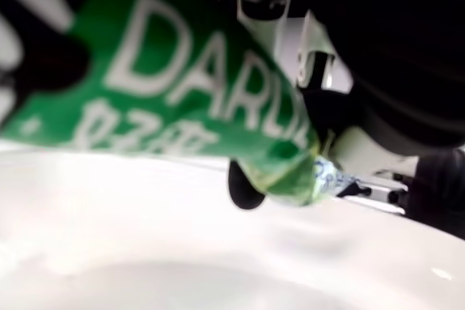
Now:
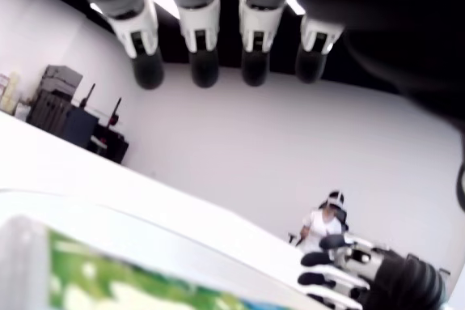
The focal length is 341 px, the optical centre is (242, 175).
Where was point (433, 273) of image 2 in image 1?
out of view
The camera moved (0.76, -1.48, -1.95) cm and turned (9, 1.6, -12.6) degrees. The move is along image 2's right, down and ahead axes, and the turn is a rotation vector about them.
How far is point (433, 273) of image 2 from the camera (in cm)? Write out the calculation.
Same point in image 1: out of view, so can't triangulate
Depth ≈ 19.7 cm
